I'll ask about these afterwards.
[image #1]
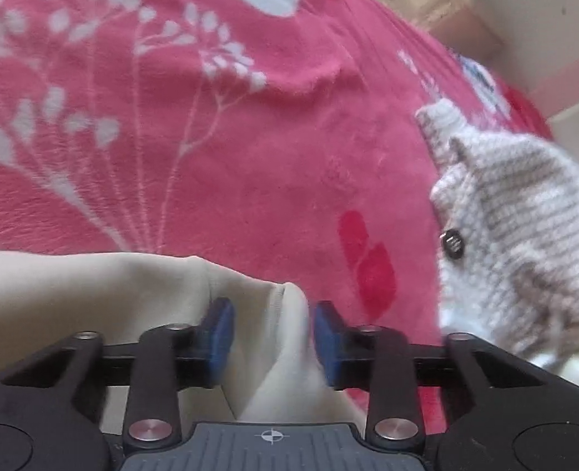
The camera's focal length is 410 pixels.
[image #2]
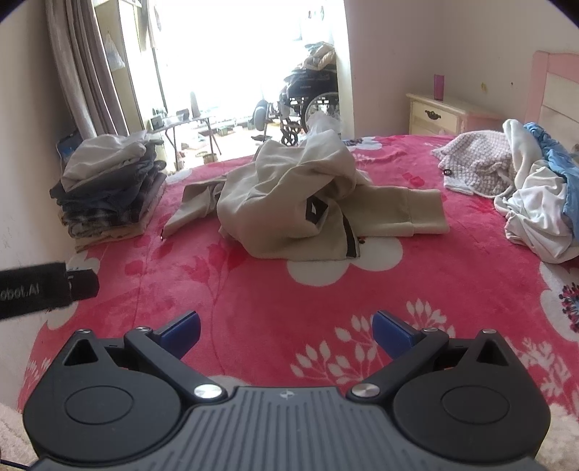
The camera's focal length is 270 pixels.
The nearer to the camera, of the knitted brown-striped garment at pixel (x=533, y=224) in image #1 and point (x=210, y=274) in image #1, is point (x=210, y=274) in image #1.
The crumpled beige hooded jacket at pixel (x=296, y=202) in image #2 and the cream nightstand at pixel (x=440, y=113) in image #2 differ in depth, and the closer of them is the crumpled beige hooded jacket.
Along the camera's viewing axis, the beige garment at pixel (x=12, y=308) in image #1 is 4.1 inches out.
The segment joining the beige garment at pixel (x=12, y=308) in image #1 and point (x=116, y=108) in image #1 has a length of 3.9 inches.
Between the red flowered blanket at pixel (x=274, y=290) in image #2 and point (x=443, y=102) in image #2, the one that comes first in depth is the red flowered blanket at pixel (x=274, y=290) in image #2.
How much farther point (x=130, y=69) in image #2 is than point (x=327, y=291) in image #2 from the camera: 39.0 inches.
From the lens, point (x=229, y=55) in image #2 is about 95.1 inches away.
